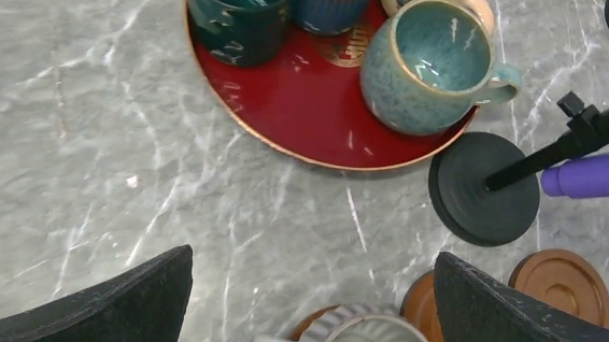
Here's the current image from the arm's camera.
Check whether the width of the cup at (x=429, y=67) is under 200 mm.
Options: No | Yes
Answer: Yes
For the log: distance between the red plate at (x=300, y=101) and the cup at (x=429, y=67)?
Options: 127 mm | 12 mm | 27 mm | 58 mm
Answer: 127 mm
